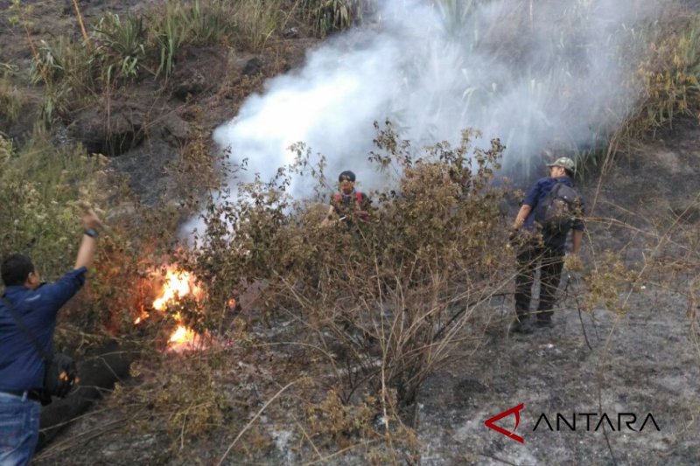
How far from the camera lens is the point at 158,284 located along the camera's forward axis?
4.68 m

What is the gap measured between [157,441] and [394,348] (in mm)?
1548

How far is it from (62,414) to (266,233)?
5.62ft

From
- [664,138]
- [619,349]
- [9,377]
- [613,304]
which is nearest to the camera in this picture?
[9,377]

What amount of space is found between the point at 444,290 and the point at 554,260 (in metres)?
1.17

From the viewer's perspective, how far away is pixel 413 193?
464cm

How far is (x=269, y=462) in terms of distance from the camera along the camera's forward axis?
389cm

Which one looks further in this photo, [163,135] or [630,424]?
[163,135]

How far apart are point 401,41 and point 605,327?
18.0 feet

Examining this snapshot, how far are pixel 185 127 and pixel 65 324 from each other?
425cm

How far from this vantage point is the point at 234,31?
932cm

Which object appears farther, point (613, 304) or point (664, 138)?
point (664, 138)

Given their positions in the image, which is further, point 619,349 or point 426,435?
point 619,349

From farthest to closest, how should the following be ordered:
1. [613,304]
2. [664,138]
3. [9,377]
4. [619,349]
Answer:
[664,138], [619,349], [613,304], [9,377]

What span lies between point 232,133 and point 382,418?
4.91 metres

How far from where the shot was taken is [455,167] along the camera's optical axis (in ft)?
16.0

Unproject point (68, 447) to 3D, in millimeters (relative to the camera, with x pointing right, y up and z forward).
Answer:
(-1658, -1264, 3980)

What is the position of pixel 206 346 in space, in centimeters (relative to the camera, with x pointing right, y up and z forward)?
(-93, -74, 439)

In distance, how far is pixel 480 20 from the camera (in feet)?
30.4

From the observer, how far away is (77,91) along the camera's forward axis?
8523 millimetres

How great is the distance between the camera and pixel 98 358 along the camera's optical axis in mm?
4473

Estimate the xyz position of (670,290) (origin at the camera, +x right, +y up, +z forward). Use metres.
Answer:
(2.55, -0.46, 5.38)

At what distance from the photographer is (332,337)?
4.88 m
